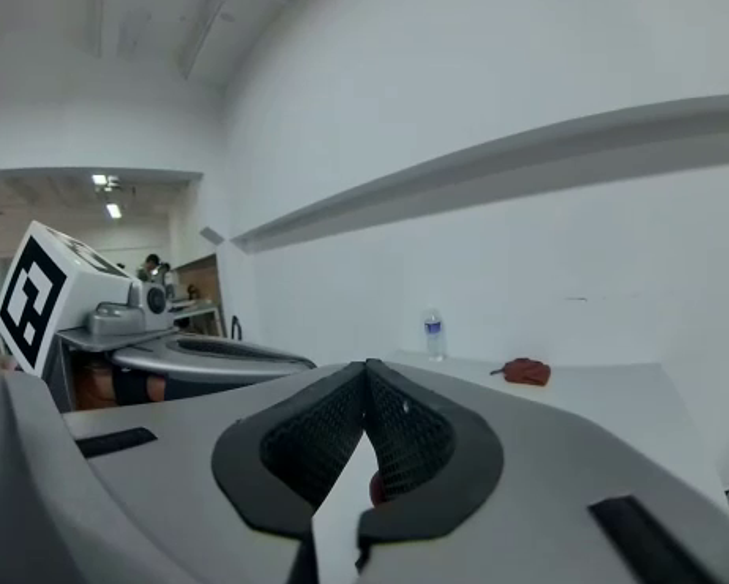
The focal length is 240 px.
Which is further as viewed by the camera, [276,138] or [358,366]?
[276,138]

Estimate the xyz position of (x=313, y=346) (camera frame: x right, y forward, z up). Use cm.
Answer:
(-30.8, 144.4, -33.6)

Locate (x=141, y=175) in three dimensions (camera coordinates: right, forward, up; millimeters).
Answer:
(-1772, 1293, 829)

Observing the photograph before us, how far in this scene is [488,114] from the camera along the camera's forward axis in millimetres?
480

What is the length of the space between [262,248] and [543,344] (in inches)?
66.68

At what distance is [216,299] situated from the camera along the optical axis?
8.735ft

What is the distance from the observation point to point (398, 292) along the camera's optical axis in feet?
3.209

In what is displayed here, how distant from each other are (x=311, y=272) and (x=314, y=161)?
23.65 inches

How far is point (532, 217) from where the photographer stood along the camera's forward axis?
0.605 metres

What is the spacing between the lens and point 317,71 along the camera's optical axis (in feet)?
2.656

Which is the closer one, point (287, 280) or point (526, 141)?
point (526, 141)

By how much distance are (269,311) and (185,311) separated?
1.423 m

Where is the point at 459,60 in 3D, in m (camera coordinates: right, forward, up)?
(0.292, 0.468, 0.656)

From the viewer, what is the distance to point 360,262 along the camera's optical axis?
1.069 meters

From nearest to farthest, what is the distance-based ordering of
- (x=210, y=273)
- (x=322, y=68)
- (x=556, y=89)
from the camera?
(x=556, y=89)
(x=322, y=68)
(x=210, y=273)

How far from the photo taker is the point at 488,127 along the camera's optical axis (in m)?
0.490

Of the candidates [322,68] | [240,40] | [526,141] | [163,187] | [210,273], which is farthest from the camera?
[163,187]

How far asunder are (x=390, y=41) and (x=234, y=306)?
197.0cm

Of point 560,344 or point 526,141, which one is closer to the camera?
point 526,141

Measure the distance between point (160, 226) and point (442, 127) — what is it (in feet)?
18.677

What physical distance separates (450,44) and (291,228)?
1.200 m

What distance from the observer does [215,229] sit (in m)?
1.655

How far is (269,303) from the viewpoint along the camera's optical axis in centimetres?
172.0
